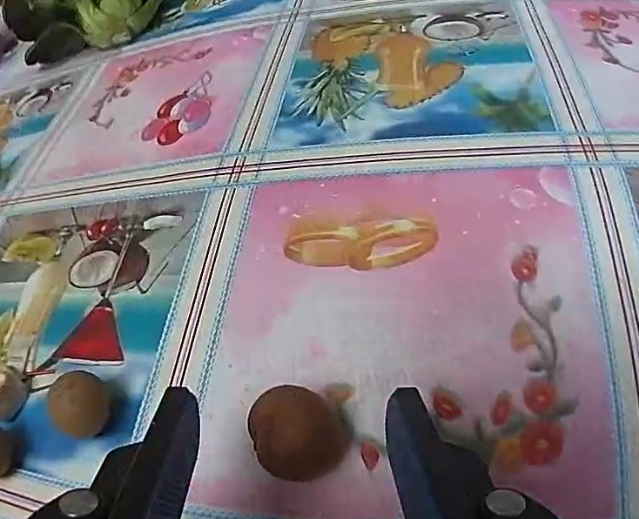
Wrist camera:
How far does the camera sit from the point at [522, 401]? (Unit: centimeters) 13.9
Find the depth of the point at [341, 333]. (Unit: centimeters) 16.6
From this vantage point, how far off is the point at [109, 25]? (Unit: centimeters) 33.7
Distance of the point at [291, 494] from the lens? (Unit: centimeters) 13.8
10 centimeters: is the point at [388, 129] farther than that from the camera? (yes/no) yes
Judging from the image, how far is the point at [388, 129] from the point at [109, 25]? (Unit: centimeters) 24.0
